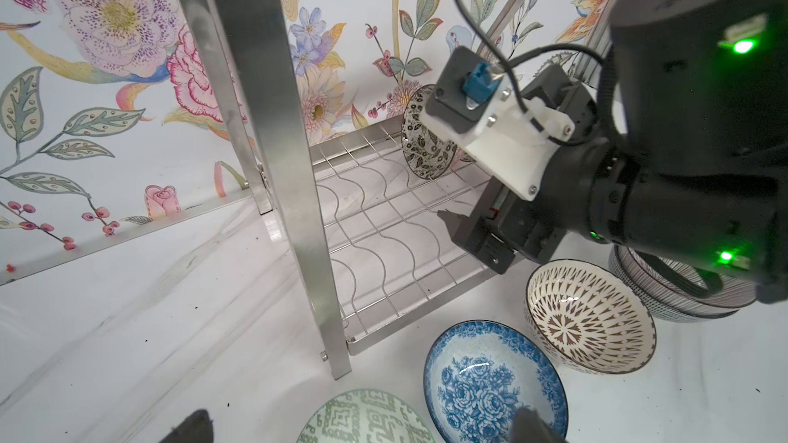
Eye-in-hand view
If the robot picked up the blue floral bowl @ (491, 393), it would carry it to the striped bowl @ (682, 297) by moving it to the right in the frame.
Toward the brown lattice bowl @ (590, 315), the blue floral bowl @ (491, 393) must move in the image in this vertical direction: up.
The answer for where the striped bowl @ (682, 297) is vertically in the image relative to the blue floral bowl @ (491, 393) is up.
